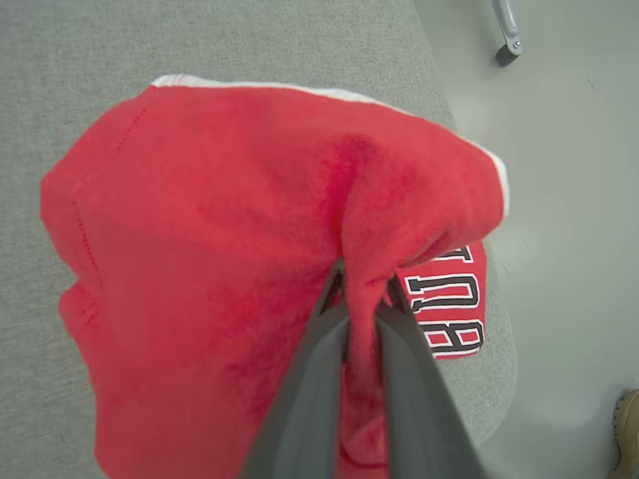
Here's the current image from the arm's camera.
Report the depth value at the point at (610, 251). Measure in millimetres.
Roughly 765 millimetres

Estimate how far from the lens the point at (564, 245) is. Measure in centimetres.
Roughly 72.2 centimetres

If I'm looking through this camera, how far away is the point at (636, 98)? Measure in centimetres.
Roughly 92.7 centimetres

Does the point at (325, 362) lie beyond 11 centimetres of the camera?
No

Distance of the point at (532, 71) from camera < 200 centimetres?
Yes

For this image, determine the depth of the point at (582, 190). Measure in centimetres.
Roughly 75.6 centimetres

